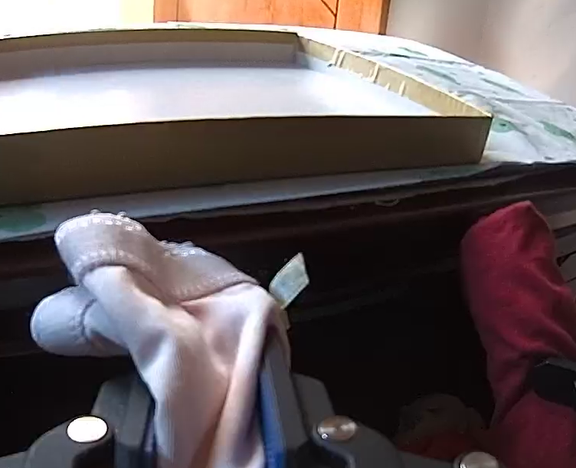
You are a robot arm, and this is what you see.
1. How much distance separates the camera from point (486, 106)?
About 40.5 cm
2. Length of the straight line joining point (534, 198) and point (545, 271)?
About 10.6 cm
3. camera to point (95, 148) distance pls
About 15.8 cm
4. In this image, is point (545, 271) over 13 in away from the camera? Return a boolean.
False
